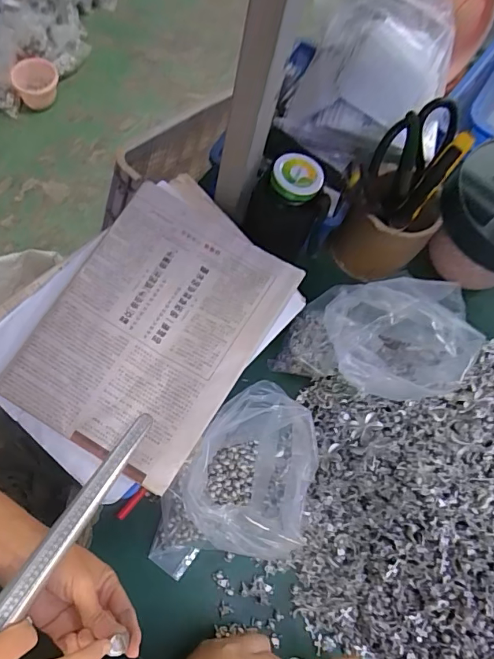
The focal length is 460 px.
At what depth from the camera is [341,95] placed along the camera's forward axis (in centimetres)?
61.8

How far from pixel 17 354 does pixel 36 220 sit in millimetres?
1228

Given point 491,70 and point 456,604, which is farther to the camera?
point 491,70

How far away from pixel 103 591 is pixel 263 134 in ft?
1.40

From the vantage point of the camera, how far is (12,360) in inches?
16.68

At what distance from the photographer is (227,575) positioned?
456 millimetres

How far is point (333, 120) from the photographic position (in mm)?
619

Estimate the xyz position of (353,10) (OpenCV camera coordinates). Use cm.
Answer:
(10.6, -33.9, 63.5)

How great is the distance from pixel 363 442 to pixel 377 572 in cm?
13.2

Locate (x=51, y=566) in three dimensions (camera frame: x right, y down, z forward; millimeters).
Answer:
(-126, 153, 257)

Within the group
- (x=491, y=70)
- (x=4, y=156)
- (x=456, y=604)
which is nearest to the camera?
(x=456, y=604)

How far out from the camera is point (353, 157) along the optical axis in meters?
0.65

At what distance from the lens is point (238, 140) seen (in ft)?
1.57

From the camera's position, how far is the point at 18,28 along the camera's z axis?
5.485 feet

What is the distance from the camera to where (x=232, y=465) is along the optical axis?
1.623 feet

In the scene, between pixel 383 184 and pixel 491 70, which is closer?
pixel 383 184

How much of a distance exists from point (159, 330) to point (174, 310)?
0.03m

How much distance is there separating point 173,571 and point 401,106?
22.65 inches

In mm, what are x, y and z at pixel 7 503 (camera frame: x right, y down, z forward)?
(-182, 132, 307)

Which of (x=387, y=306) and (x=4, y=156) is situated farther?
(x=4, y=156)

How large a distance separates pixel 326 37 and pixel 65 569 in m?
0.65

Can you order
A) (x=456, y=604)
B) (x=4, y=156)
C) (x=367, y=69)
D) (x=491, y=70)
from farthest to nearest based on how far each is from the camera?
(x=4, y=156) → (x=491, y=70) → (x=367, y=69) → (x=456, y=604)

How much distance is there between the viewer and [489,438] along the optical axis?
0.49 metres
